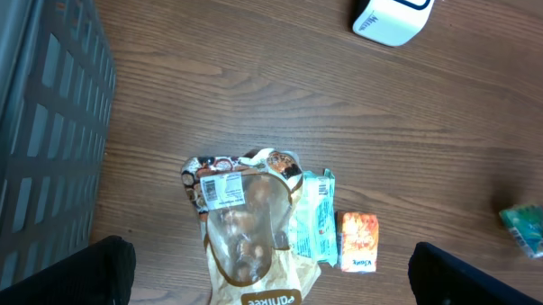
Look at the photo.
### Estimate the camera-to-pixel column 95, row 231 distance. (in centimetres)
33.1 centimetres

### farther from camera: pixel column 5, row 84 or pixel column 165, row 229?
Pixel column 165, row 229

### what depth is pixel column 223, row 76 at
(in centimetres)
38.2 centimetres

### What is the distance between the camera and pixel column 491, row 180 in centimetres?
48.5 centimetres

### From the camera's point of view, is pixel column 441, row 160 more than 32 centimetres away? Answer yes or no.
Yes

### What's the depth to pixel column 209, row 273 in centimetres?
36.1 centimetres

